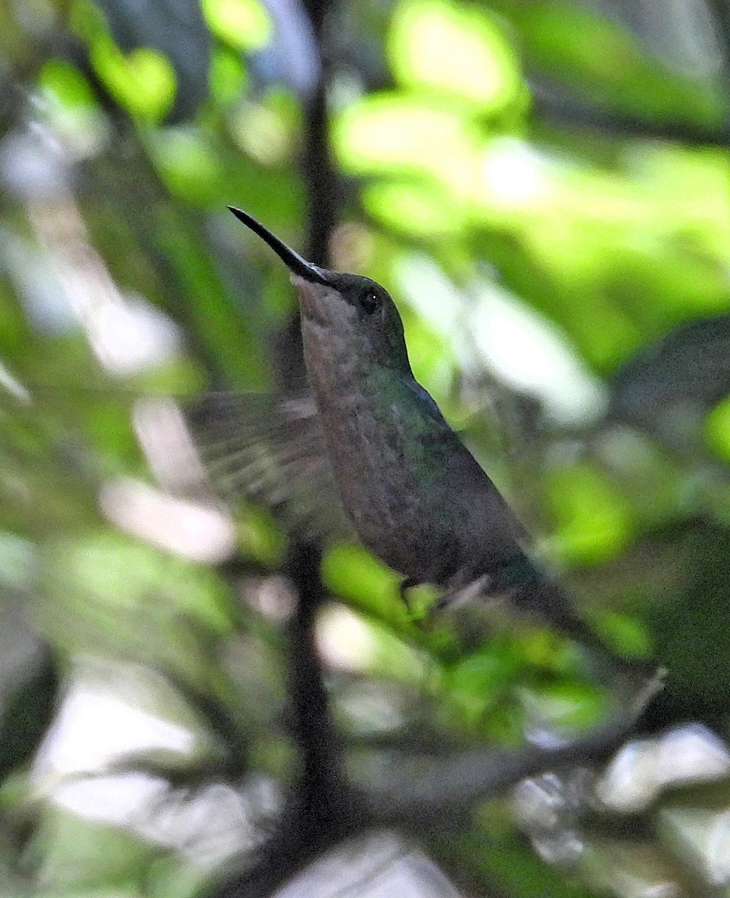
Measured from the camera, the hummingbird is 259mm away.
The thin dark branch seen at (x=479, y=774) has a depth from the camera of 318mm.
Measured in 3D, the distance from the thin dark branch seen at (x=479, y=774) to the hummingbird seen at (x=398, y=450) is 91mm.
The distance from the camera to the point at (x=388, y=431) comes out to 259mm.
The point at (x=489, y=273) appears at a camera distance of 362mm.
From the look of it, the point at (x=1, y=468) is 375mm from the camera.
